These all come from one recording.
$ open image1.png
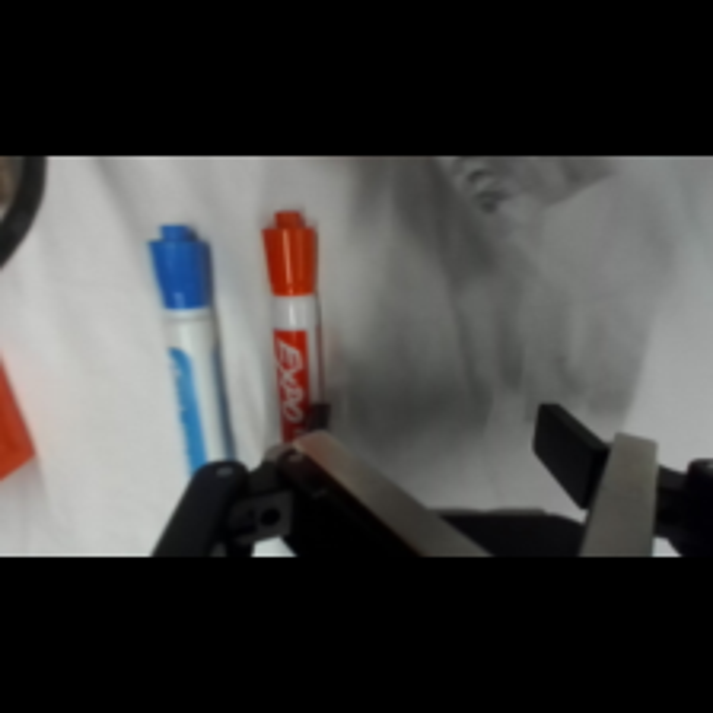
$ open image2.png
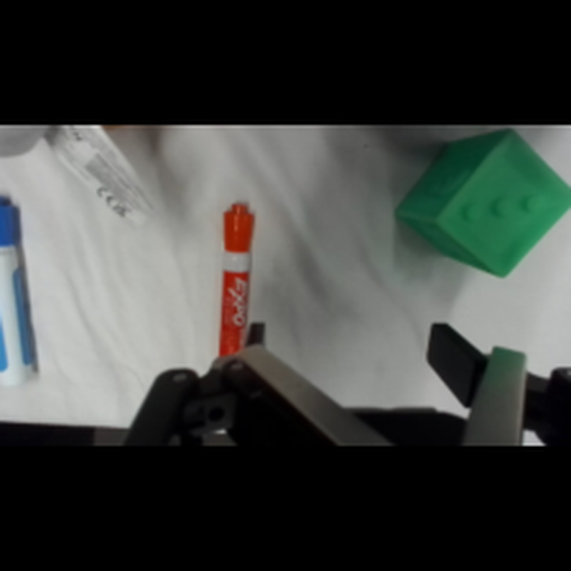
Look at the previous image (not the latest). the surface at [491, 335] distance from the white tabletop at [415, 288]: 3.7 cm
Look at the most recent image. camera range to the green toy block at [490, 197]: 15.5 cm
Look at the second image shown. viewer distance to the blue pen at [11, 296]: 19.8 cm
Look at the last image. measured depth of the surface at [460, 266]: 22.0 cm
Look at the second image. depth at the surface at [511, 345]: 24.4 cm
